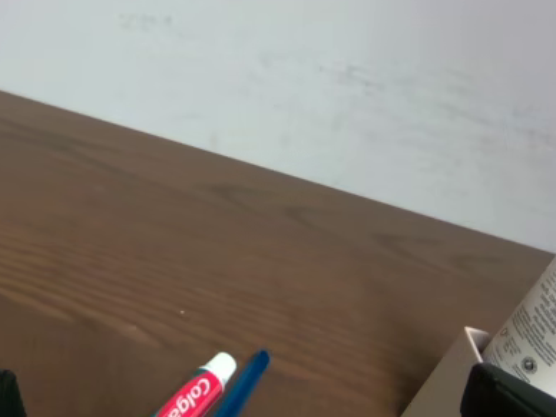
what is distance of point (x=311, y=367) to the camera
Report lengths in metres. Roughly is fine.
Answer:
0.34
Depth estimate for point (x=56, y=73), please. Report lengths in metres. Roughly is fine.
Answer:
0.58
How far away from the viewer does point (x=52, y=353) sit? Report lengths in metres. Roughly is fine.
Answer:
0.28
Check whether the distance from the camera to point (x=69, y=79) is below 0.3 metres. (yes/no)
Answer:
No
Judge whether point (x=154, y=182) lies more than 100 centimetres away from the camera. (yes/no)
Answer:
No
